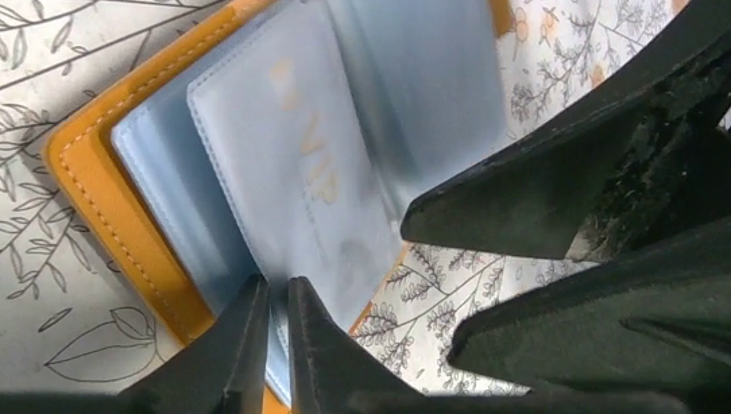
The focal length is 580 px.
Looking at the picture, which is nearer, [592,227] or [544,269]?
[592,227]

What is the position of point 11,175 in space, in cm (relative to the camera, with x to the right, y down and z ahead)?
(-7.1, -0.6, 10.8)

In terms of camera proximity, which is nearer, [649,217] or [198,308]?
[198,308]

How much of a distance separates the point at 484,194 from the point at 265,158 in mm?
64

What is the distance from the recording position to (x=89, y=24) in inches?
4.71

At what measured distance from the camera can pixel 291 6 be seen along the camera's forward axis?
0.146 meters

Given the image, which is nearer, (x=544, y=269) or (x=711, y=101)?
(x=711, y=101)

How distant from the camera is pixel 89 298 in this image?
0.121 metres

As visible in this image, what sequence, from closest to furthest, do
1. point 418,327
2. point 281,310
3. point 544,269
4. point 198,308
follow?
point 281,310 < point 198,308 < point 418,327 < point 544,269

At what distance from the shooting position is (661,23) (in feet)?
1.404

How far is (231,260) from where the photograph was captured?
0.138 m

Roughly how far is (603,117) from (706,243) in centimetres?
5.1

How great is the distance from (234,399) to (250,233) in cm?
6.8

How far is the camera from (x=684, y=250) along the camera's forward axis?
0.397ft

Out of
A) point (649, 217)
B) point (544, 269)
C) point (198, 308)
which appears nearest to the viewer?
point (198, 308)

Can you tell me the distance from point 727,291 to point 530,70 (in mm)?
175

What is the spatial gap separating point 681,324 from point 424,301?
0.332 feet

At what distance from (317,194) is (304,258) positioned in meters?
0.018

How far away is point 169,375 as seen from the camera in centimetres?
8.0

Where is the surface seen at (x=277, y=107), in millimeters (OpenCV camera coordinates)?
(-22, -25, 142)

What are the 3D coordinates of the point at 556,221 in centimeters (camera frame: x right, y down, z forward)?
(5.5, 0.4, 17.9)

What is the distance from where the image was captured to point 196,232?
0.129 m

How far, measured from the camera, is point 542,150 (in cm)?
16.3
